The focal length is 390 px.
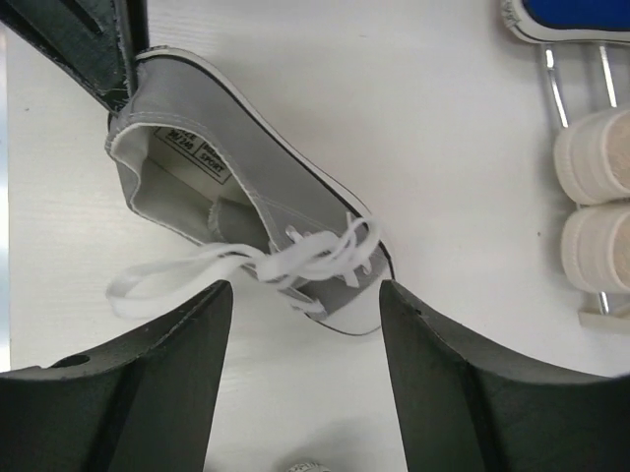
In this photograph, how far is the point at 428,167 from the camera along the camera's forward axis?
1.161 ft

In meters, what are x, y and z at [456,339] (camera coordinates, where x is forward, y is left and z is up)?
(0.090, -0.033, -0.024)

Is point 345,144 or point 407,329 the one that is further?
point 345,144

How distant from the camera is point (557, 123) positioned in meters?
0.388

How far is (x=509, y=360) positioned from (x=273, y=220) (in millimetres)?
142

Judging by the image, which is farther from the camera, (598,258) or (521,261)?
(521,261)

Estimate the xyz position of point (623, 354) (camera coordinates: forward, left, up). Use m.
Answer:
(0.408, -0.331, -0.124)

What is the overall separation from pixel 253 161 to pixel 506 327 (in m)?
0.308

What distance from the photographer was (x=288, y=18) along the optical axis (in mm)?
324

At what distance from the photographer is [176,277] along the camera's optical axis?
0.990ft

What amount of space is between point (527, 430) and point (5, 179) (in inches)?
13.49

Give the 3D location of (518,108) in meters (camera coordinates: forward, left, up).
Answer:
(0.377, -0.201, 0.129)

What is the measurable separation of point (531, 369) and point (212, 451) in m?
0.304

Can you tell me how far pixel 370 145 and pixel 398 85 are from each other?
0.062m

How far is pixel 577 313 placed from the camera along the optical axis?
0.394 m

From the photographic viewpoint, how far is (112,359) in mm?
76

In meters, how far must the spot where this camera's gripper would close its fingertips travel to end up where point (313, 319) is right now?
0.179

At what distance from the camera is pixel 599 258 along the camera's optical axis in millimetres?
318

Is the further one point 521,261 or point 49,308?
point 521,261

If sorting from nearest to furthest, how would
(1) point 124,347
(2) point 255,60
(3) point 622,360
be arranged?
(1) point 124,347 < (2) point 255,60 < (3) point 622,360

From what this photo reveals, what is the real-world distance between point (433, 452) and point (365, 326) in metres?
0.253

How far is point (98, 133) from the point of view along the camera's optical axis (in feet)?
0.946

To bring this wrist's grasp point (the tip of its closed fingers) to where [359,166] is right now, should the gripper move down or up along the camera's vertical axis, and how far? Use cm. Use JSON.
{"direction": "up", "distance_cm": 8.4}

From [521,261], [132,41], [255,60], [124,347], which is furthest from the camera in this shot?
[521,261]

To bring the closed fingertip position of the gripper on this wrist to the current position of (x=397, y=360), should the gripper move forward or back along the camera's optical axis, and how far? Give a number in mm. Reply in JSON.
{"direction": "back", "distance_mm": 26}

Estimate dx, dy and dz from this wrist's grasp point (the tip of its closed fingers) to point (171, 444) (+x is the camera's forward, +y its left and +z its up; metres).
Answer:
(-0.064, 0.028, -0.026)

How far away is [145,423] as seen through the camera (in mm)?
72
